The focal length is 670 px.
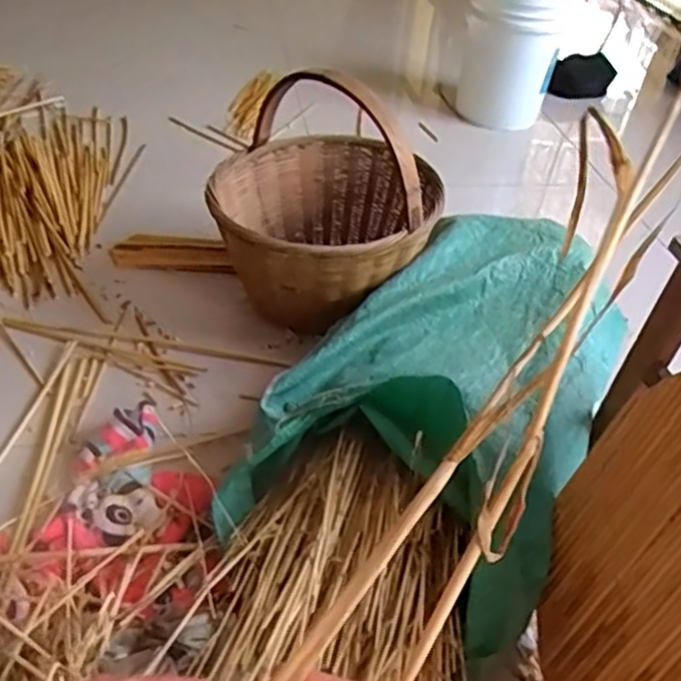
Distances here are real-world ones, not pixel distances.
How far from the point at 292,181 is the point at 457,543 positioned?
85.5 cm

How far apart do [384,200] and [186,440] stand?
669 mm

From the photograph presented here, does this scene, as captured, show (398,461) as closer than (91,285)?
Yes

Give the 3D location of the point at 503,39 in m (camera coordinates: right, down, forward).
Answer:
(0.467, -0.861, 1.924)

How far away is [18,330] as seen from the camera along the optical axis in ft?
4.06

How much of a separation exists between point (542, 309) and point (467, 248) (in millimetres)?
169

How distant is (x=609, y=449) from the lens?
0.79 metres

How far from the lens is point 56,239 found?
138.8 centimetres

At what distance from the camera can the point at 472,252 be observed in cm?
118.7

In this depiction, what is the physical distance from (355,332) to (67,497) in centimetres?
48.4

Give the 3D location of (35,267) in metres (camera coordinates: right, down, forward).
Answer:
(-0.613, -0.148, 1.353)

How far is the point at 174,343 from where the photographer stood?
1.22m

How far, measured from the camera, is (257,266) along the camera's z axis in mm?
1135

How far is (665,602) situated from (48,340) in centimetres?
106.5

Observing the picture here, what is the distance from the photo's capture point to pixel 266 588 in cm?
78.0

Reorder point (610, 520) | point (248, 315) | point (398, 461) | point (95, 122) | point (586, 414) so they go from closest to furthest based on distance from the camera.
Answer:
1. point (610, 520)
2. point (398, 461)
3. point (586, 414)
4. point (248, 315)
5. point (95, 122)

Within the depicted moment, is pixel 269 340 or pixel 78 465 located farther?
pixel 269 340

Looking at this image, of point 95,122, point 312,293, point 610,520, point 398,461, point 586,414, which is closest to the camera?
point 610,520

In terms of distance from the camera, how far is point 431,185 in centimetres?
126.3

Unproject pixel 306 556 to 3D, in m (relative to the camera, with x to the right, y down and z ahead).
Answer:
(-0.040, 0.254, 0.789)

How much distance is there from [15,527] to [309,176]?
0.86 meters

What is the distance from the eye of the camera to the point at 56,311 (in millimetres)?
1297
